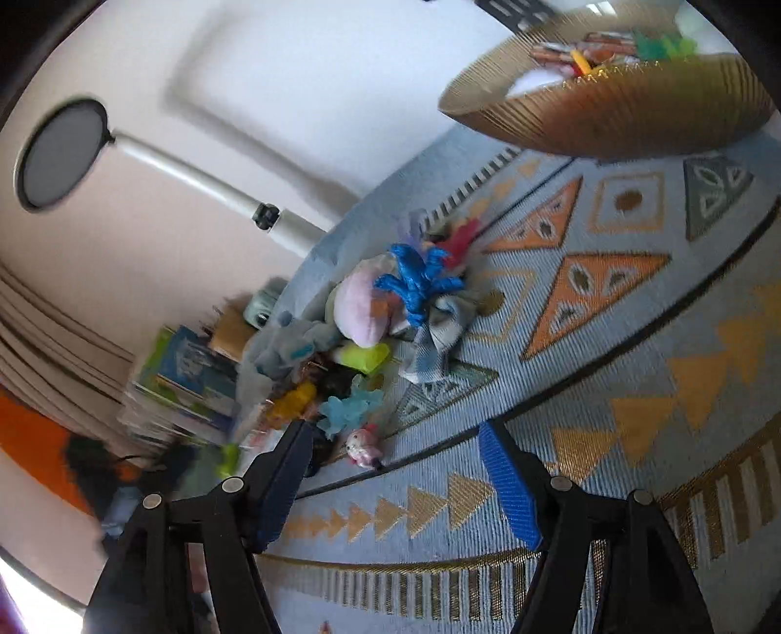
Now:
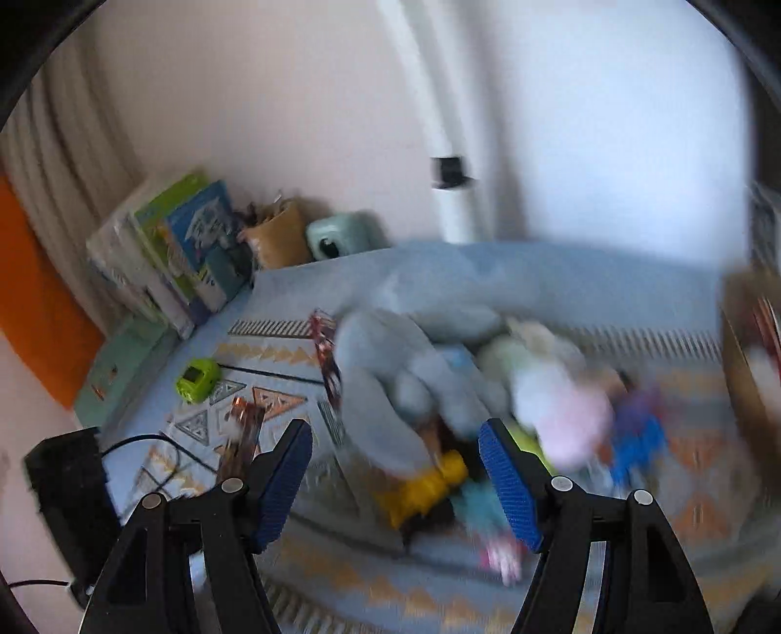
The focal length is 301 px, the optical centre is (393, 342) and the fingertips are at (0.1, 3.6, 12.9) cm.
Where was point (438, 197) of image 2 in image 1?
[273, 238]
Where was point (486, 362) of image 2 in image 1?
[322, 316]
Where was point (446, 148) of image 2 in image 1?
[251, 207]
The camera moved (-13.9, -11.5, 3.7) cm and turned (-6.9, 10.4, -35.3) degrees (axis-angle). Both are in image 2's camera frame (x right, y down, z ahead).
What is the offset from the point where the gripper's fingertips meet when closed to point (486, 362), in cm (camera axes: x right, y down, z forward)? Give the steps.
In image 1: (322, 316)
Lens distortion: small
With the camera's turn undone = (322, 316) rotated by (6.9, -10.4, 35.3) degrees = (305, 222)
Disparity in x = 305 − 486 = -181 px
Pixels from centre = 305 − 393 = -88 px
Depth = (focal length × move right − pixels from centre × move ahead) / disparity = (301 × (-13.9) − (-88) × 3.7) / (-181) = (-4183.9 − (-325.6)) / (-181) = -3858.3 / (-181) = 21.3 cm
Right of the camera ≈ 6.9 cm
Down from the camera ≈ 1.5 cm
Offset = (right, down, depth) − fingertips = (6.9, 1.5, 21.3) − (0.1, 3.6, 12.9) = (6.8, -2.1, 8.4) cm
Would closing now pinch that exact spot? no
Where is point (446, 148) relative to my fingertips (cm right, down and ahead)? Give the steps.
In image 1: (251, 207)
Lens distortion: too large to triangulate
Depth ≈ 23.4 cm
Right of the camera ≈ 5.0 cm
Down from the camera ≈ -18.1 cm
Offset = (right, down, depth) − fingertips = (5.0, -18.1, 23.4) − (0.1, 3.6, 12.9) = (4.9, -21.7, 10.5) cm
Would closing now pinch that exact spot? no
